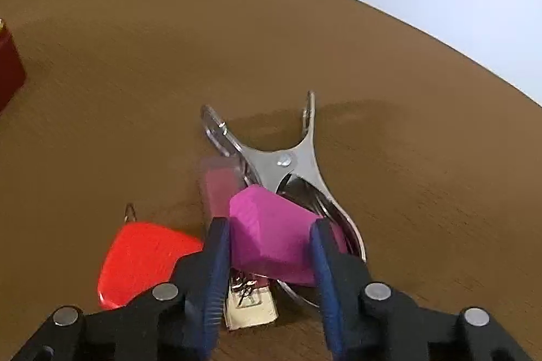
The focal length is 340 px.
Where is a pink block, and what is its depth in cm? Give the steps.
Location: (271, 228)
Opposite edges: (269, 277), (274, 193)
Size in the image = √((274 - 269)² + (277 - 193)²) = 84 px
Physical size ≈ 3.0 cm
Depth = focal length × physical size / size in the image = 340 × 3.0 / 84 = 12.1 cm
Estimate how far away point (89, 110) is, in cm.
22.0
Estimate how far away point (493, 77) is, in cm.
30.1
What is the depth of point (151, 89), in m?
0.24
